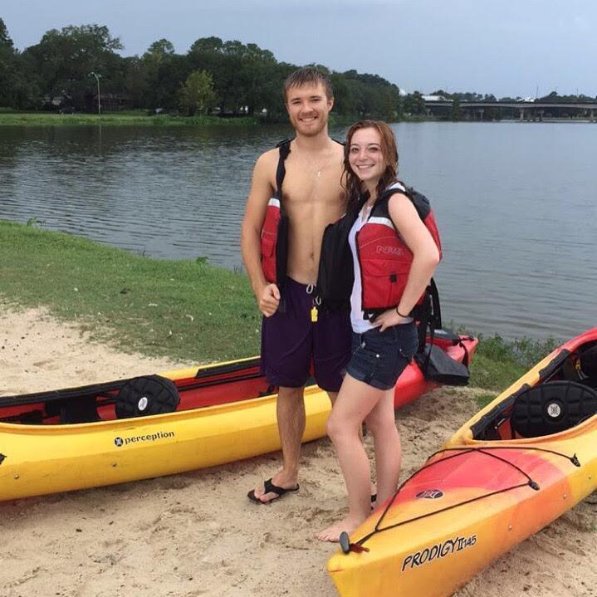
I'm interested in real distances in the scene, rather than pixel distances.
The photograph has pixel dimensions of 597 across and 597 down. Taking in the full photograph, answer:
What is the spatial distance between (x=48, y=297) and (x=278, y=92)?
64.5m

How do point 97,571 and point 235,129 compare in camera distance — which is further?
point 235,129

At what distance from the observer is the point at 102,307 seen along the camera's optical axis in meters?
7.29

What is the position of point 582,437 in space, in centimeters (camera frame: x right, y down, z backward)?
(150, 73, -379)

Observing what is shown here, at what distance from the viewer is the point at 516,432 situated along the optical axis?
4.11 m

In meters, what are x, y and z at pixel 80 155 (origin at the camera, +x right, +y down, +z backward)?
(-9.68, -6.33, -31.81)

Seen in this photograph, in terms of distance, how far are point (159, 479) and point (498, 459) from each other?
190 cm

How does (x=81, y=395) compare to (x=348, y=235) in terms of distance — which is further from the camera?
(x=81, y=395)

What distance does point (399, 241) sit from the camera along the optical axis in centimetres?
287

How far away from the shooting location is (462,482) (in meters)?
3.28

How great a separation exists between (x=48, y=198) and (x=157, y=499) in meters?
17.3

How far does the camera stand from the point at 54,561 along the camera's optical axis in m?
3.32

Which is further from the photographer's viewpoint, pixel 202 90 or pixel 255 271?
pixel 202 90

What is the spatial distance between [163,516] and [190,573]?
0.55 m

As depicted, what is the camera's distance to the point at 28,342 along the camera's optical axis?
247 inches

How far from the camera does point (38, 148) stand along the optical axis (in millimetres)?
34969

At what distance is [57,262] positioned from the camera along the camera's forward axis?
9.25m

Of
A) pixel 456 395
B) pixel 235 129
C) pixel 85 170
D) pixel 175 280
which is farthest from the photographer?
pixel 235 129

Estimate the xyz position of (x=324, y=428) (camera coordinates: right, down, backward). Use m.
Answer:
(0.16, 0.82, -4.53)

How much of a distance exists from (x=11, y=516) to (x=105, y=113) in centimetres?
7946

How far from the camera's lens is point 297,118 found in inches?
126

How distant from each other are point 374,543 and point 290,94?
1.95 m

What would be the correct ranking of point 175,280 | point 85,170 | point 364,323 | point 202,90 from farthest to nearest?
point 202,90 > point 85,170 > point 175,280 > point 364,323
